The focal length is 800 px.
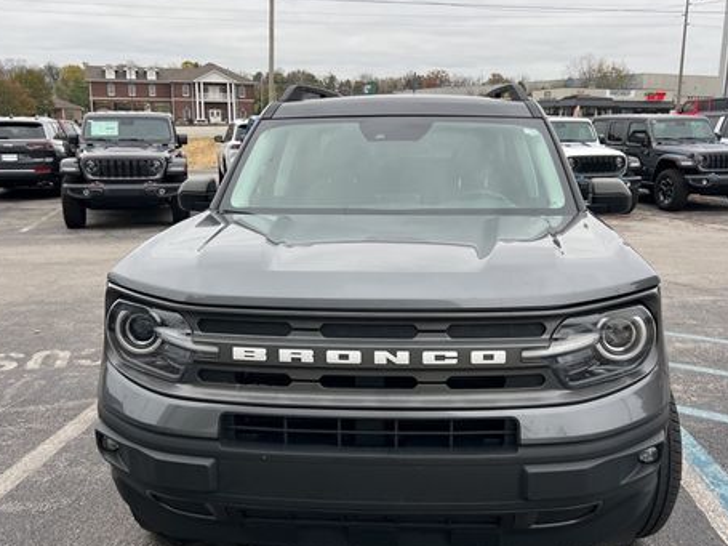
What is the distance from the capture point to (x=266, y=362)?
92.8 inches

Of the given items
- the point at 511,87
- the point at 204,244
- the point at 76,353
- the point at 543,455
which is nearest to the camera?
the point at 543,455

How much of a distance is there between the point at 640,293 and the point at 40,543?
2.54 meters

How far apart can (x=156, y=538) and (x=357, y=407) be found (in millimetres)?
1452

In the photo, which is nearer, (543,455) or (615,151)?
(543,455)

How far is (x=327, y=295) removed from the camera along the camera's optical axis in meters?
2.36

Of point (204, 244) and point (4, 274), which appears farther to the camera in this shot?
point (4, 274)

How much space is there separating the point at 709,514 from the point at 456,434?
5.84 feet

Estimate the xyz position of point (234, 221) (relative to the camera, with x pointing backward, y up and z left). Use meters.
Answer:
(-3.37, 0.21, 0.54)

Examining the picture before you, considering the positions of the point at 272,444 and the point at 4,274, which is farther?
the point at 4,274

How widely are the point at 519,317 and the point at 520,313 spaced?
2 cm

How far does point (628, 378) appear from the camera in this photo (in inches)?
95.5

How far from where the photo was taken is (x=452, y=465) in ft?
7.36

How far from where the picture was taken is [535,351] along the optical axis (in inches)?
91.5

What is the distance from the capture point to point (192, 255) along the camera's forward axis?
9.14 feet

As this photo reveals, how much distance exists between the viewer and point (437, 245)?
280cm

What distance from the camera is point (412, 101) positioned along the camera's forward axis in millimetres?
4343

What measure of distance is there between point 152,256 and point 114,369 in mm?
435

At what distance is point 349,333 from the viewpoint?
234cm

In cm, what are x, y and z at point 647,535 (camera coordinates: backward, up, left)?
(-288, -96, -104)

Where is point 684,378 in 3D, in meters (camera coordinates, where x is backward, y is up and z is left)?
(-5.37, -0.72, -2.18)

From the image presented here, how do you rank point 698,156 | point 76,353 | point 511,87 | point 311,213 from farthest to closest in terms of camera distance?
point 698,156, point 76,353, point 511,87, point 311,213

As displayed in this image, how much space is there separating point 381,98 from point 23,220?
492 inches
